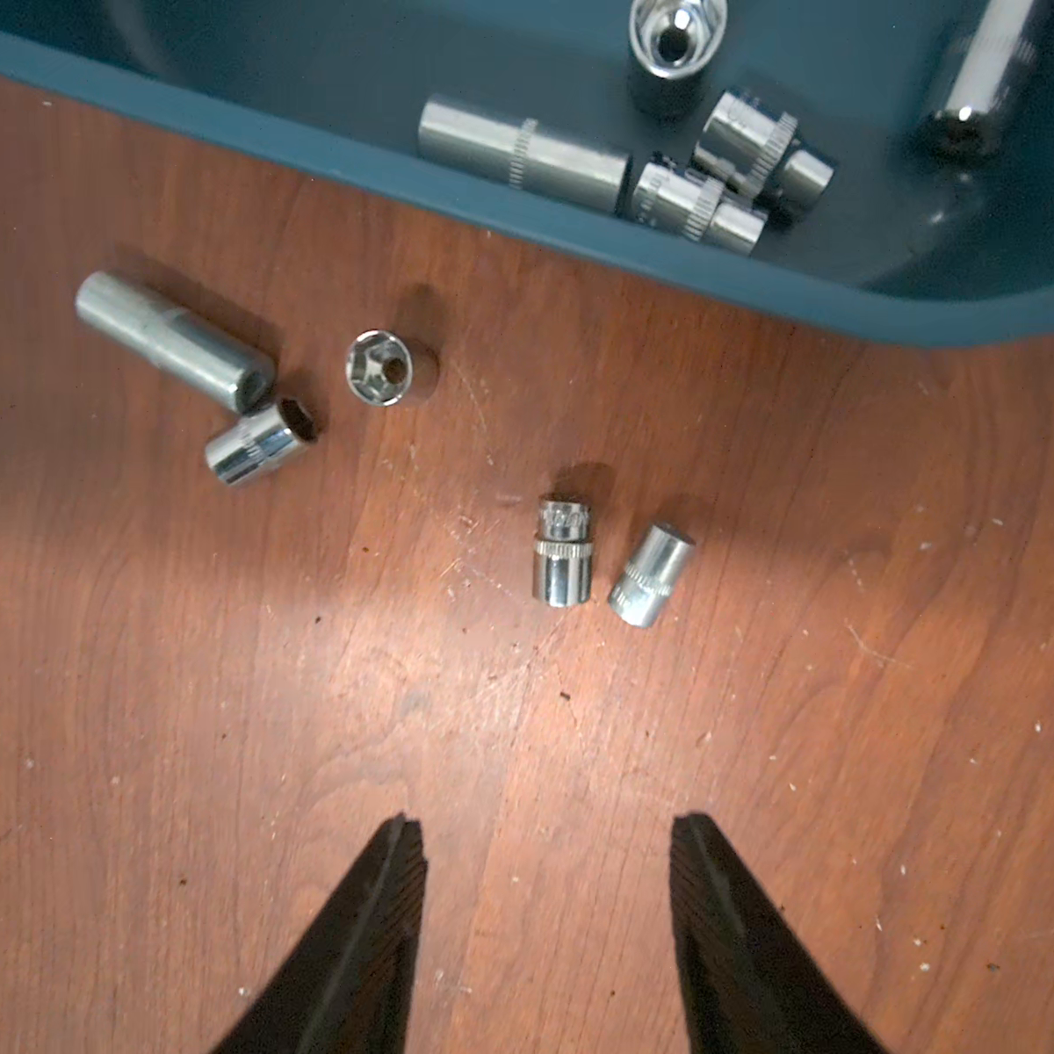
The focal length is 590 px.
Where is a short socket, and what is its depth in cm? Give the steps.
Location: (652, 573)
Edge pixels: (625, 620), (676, 529)
Apparent size = √((676 - 625)² + (620 - 529)²) = 104 px
Actual size ≈ 2.5 cm
Distance from the camera = focal length × actual size / apparent size = 590 × 2.5 / 104 = 14.2 cm
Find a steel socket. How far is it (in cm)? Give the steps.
Location: (751, 147)
Edge pixels: (708, 117), (822, 193)
Apparent size = √((822 - 708)² + (193 - 117)²) = 137 px
Actual size ≈ 2.9 cm
Distance from the camera = focal length × actual size / apparent size = 590 × 2.9 / 137 = 12.5 cm
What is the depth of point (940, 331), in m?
0.09
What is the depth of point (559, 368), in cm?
15.6
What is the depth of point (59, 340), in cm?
17.1
